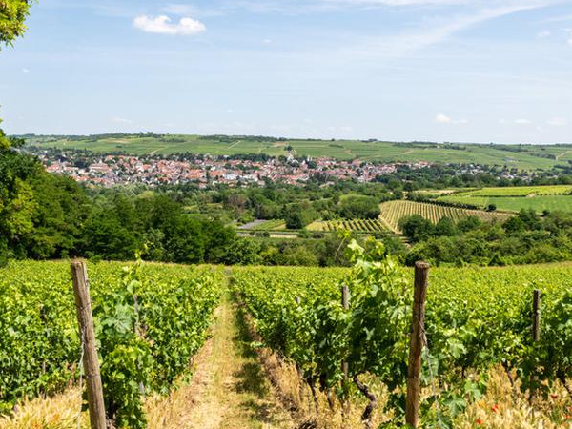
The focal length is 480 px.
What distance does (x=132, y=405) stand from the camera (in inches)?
213

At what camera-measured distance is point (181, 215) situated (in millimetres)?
65421

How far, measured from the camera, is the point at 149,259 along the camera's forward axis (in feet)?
195

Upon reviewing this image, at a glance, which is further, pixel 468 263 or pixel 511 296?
pixel 468 263

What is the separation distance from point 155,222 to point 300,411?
5895cm

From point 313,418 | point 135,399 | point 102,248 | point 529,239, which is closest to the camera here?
point 135,399

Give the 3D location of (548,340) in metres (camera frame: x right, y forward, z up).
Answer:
(3.54, 6.51, -1.70)

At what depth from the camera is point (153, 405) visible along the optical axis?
738 centimetres

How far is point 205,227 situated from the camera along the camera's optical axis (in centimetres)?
6519

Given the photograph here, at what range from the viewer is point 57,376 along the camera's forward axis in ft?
25.8

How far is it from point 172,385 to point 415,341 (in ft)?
18.6

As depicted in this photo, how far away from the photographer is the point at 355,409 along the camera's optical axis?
6962mm

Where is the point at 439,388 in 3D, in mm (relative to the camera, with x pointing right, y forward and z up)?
(2439, 7665, -2755)

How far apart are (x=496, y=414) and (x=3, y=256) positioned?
119 ft

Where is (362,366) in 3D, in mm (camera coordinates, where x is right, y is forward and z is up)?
(899, 5662, -1784)

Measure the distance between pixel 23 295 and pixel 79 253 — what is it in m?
47.2

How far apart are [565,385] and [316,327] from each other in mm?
3687

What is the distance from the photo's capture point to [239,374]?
12.3 metres

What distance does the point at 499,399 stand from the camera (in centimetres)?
719

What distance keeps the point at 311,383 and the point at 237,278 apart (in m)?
24.2

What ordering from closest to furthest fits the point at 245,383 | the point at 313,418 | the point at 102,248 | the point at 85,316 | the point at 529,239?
the point at 85,316
the point at 313,418
the point at 245,383
the point at 102,248
the point at 529,239

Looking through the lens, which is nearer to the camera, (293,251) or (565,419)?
(565,419)

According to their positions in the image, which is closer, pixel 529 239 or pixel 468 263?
pixel 468 263
